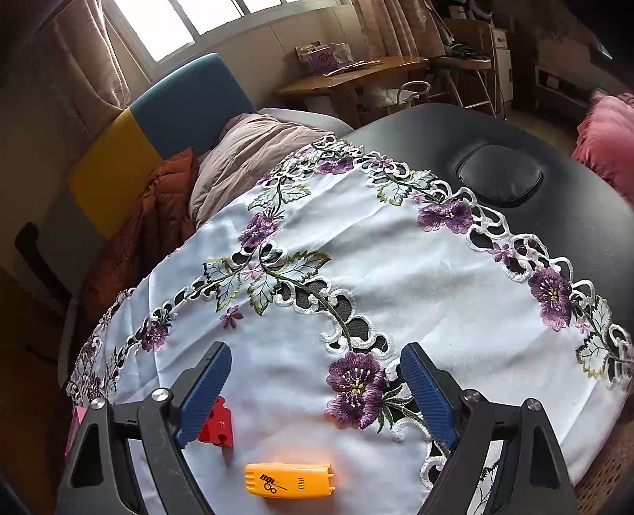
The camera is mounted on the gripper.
How far is point <249, 109> located from point <354, 349>? I need it in inches. Number only.
Answer:
35
What depth does the camera see point <212, 197> at? I need it in inches. Number only.
Answer:
19
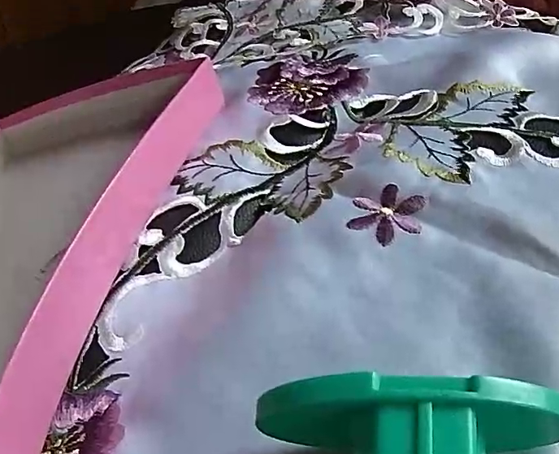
How far is point <550, 417> located from point <306, 150>? I need it in inches. Number only.
Answer:
7
What depth does the camera see point <544, 376> at? I need it in inches. Number only.
Answer:
5
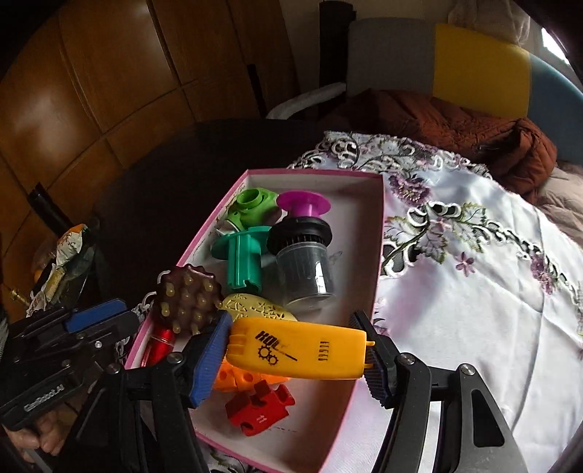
How far is point <196, 306> located from point <164, 90>? I need it in inches. Number only.
Answer:
38
What depth does the camera see point <437, 204> at? I need it in inches. Number only.
Answer:
9
